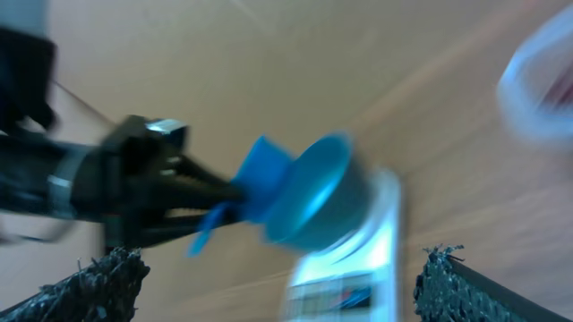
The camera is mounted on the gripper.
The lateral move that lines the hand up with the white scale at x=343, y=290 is 0.06 m to the right.
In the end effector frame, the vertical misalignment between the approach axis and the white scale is 0.18 m down.
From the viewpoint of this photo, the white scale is 0.31 m away.
